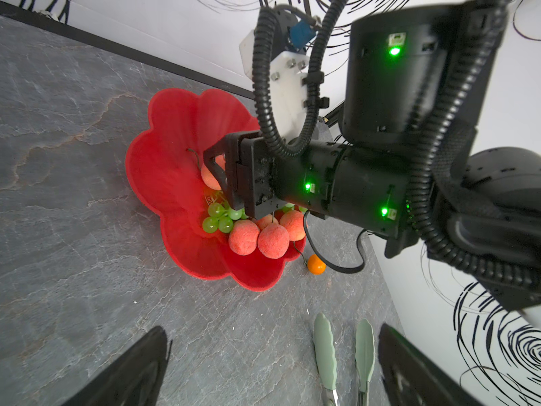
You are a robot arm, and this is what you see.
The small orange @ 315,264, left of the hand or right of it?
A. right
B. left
A
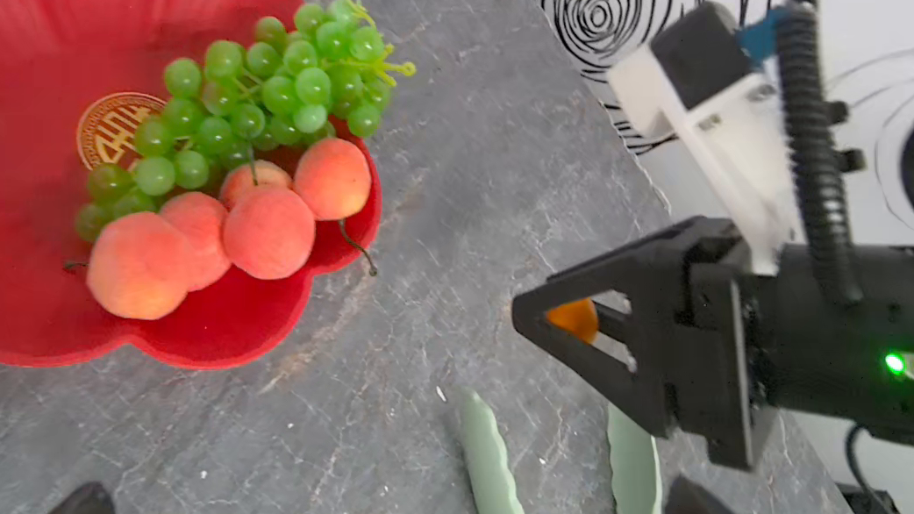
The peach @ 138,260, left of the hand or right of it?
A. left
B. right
A
